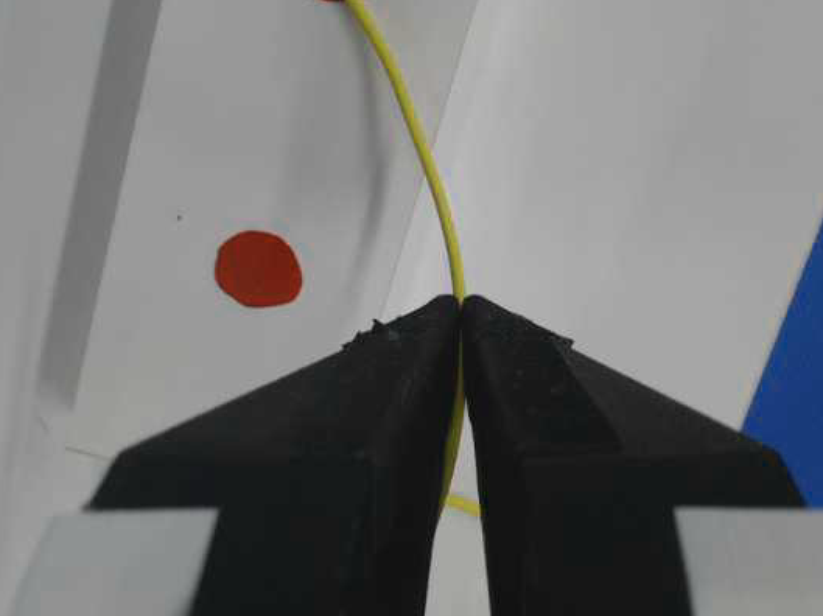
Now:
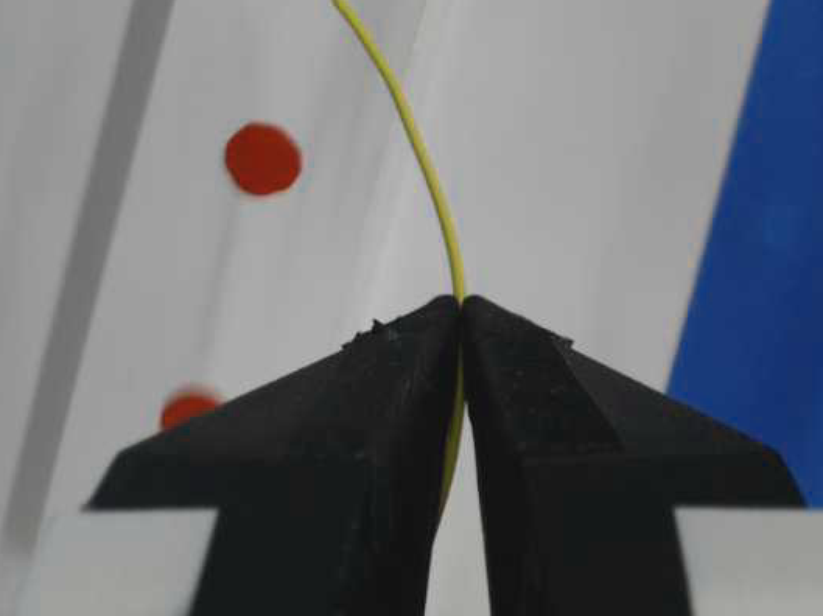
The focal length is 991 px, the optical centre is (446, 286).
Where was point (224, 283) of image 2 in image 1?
[293, 100]
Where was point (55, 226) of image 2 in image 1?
[83, 21]
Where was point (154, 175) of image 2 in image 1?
out of view
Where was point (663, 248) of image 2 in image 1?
out of view
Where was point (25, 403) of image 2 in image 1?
[56, 236]
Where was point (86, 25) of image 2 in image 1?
out of view
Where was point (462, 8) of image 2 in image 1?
out of view
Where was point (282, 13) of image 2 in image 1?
out of view
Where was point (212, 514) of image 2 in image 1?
on the gripper
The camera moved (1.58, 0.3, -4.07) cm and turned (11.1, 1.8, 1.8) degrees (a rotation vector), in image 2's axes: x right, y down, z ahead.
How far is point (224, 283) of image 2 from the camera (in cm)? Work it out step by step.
In image 1: (293, 100)
Lens distortion: small
With the camera's turn undone = (293, 100) rotated by (-11.1, -1.8, -1.8) degrees = (261, 299)
Shift in x = 261 − 224 = 37 px
Pixels from centre = 261 − 446 = -185 px
Depth = (focal length × move right − pixels from centre × move ahead) ÷ shift = (991 × 1.58 − (-185) × (-4.07)) ÷ 37 = (1565.78 − 752.95) ÷ 37 = 812.83 ÷ 37 = 22.0 cm
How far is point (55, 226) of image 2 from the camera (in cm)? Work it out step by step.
In image 1: (83, 21)
Lens distortion: small
With the camera's turn undone = (83, 21) rotated by (-11.1, -1.8, -1.8) degrees = (54, 229)
Shift in y = 229 − 226 = 3 px, too small to triangulate
Depth by eye ≈ 23.4 cm
